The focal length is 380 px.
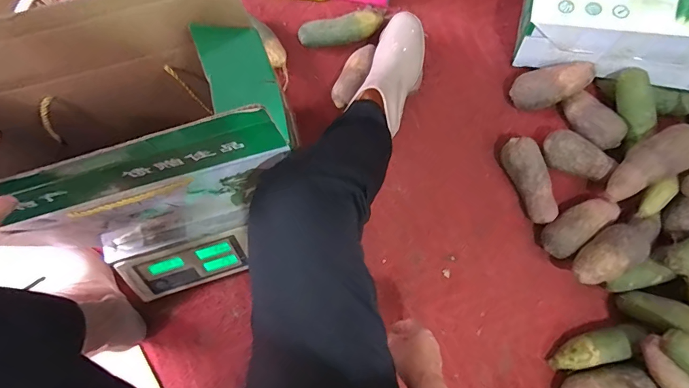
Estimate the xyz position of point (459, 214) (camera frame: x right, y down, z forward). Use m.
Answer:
(0.228, 0.040, 0.729)

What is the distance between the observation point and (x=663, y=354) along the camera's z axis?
0.566 meters

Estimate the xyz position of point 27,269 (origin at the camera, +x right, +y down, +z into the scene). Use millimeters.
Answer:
(-576, 138, 730)

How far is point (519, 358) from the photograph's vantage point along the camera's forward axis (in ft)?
2.219

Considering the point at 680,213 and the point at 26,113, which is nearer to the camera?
the point at 26,113

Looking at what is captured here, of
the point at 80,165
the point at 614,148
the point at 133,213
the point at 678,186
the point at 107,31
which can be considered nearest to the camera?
the point at 80,165

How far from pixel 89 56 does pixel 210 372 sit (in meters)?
0.564

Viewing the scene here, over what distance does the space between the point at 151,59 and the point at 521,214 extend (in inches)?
25.90

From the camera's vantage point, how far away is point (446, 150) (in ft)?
2.439

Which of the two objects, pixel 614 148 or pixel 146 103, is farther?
pixel 614 148

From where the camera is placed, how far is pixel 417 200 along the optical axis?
2.425 feet

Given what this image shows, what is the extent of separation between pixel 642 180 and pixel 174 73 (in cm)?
75.4

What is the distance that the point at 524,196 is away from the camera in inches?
27.10

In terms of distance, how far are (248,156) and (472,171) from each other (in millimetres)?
495

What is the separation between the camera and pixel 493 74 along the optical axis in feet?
2.500

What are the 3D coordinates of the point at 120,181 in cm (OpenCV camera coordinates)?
(-20.7, -1.2, 36.4)

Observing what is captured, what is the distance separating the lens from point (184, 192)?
18.53 inches

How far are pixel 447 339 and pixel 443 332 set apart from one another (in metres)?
0.015

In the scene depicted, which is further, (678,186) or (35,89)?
(678,186)

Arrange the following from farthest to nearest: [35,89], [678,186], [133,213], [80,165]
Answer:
[678,186]
[133,213]
[35,89]
[80,165]

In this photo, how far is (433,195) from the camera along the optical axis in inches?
29.09

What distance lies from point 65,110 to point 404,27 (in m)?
0.524

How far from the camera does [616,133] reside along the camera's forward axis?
2.189ft
